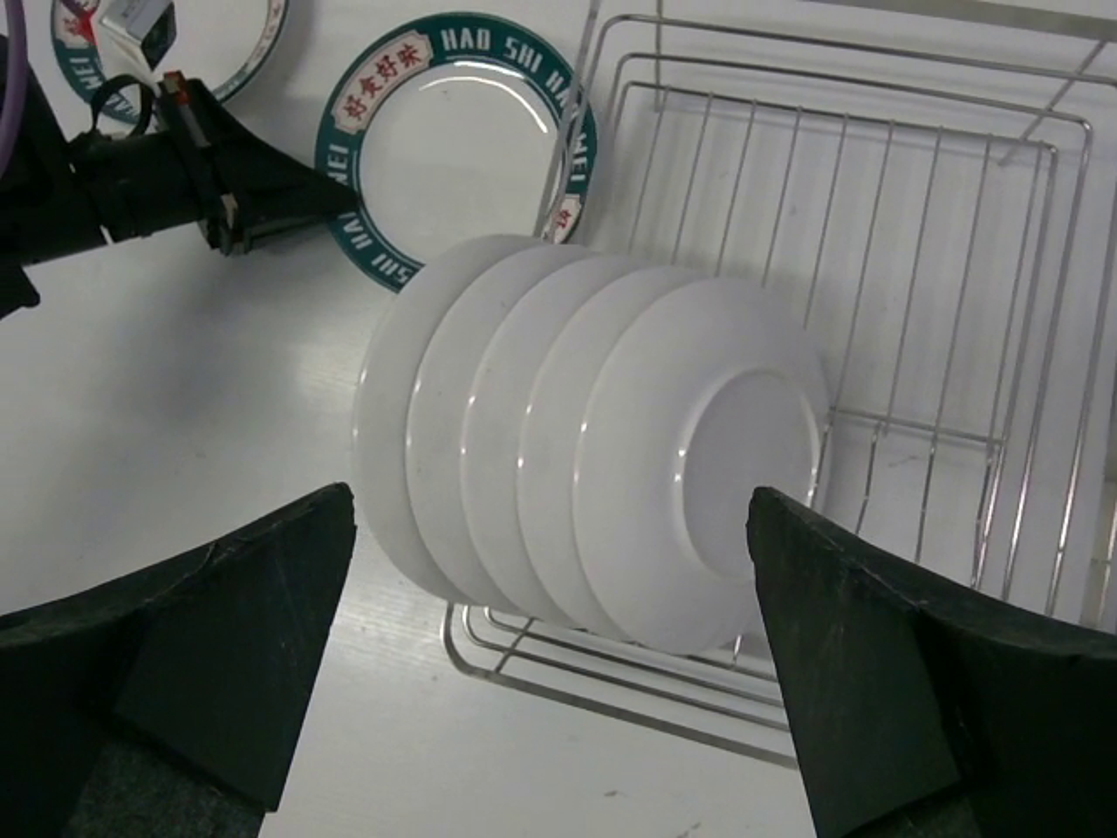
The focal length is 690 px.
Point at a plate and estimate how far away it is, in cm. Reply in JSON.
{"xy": [707, 409], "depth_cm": 30.6}
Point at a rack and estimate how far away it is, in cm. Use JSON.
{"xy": [925, 210], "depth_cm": 44.5}
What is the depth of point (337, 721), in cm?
46.6
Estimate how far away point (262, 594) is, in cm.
10.7
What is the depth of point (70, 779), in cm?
6.8
